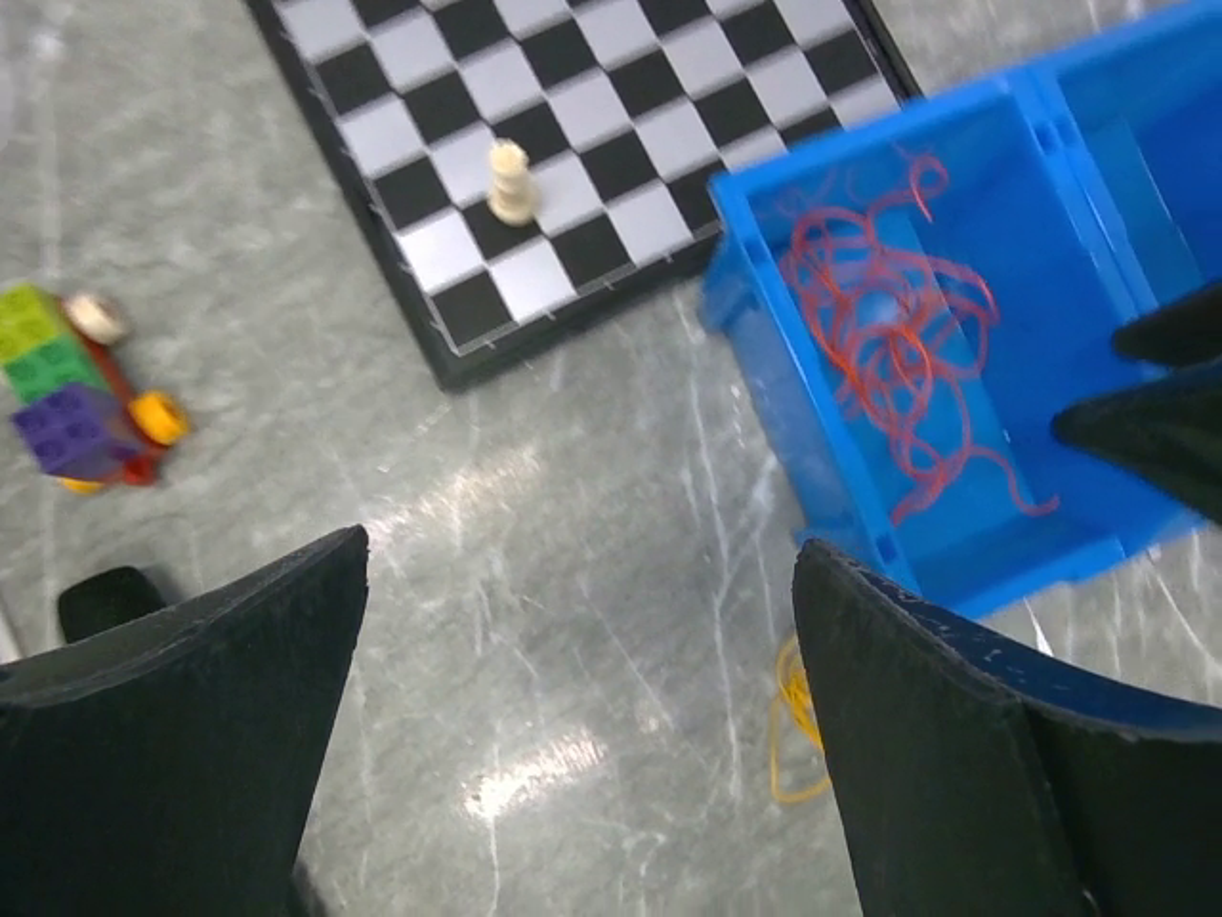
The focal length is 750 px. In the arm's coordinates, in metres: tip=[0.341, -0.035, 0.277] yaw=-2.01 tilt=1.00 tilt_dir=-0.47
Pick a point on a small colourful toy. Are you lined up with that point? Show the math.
Small colourful toy: pixel (96, 434)
Going straight down, the gripper lands at: (575, 552)
Error right in the image: about -0.220 m
Error up in the image: about 0.049 m
Image right, in the arm's axes = (cos(yaw), sin(yaw)) = (cos(-2.01), sin(-2.01)) = (-0.425, -0.905)
Image up, in the arm's axes = (-sin(yaw), cos(yaw)) = (0.905, -0.425)
Move = error right * image right + error up * image up = -0.220 * (-0.425, -0.905) + 0.049 * (0.905, -0.425) = (0.138, 0.178) m
New position = tip + move = (0.341, -0.035) + (0.138, 0.178) = (0.479, 0.143) m
Length of the move = sqrt(0.138^2 + 0.178^2) = 0.225 m
Lined up (within 0.02 m)? 0.225 >= 0.02, so no
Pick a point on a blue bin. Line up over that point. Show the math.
Blue bin: pixel (1033, 214)
Going straight down, the gripper lands at: (575, 552)
Error right in the image: about 0.209 m
Error up in the image: about 0.158 m
Image right, in the arm's axes = (cos(yaw), sin(yaw)) = (cos(-2.01), sin(-2.01)) = (-0.425, -0.905)
Image up, in the arm's axes = (-sin(yaw), cos(yaw)) = (0.905, -0.425)
Move = error right * image right + error up * image up = 0.209 * (-0.425, -0.905) + 0.158 * (0.905, -0.425) = (0.054, -0.256) m
New position = tip + move = (0.341, -0.035) + (0.054, -0.256) = (0.395, -0.291) m
Length of the move = sqrt(0.054^2 + (-0.256)^2) = 0.262 m
Already lined up (within 0.02 m)? 0.262 >= 0.02, so no
